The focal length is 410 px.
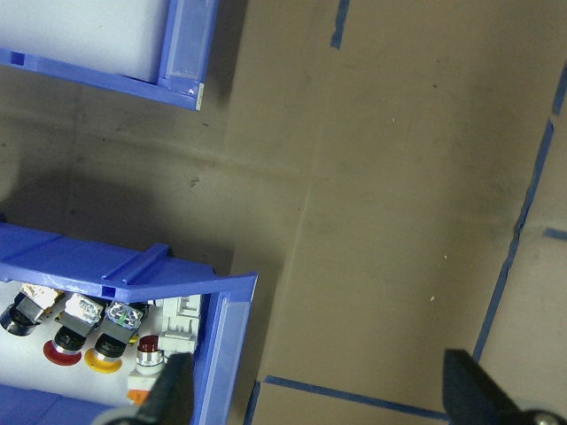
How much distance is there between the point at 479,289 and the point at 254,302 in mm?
249

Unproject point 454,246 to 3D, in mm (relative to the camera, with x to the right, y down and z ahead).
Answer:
(181, 38, 443)

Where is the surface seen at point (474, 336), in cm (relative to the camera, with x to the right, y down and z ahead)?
(21.0, 14.0, 46.0)

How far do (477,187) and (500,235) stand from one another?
0.194 ft

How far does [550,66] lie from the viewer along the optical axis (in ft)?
1.329

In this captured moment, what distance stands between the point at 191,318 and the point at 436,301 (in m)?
0.264

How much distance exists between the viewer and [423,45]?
0.405 meters

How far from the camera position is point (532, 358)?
463 mm

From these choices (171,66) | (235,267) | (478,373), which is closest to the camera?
(478,373)

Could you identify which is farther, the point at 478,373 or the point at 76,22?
the point at 76,22

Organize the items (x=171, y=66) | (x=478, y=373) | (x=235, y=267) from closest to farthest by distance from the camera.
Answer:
(x=478, y=373), (x=171, y=66), (x=235, y=267)

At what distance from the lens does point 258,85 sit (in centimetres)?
41.8

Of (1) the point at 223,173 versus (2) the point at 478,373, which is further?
(1) the point at 223,173

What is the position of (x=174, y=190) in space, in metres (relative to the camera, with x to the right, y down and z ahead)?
(-0.121, -0.023, 0.438)

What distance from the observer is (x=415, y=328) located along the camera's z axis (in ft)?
1.510

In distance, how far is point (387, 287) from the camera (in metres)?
0.453

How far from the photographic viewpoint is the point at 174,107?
1.387 feet

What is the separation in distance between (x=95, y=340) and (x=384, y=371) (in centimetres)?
31.8

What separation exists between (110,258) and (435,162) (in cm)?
34.1

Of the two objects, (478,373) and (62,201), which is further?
(62,201)

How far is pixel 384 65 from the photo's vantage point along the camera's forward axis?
1.345 feet

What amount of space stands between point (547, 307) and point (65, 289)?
0.483 meters

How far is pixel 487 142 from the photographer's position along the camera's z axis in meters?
0.423
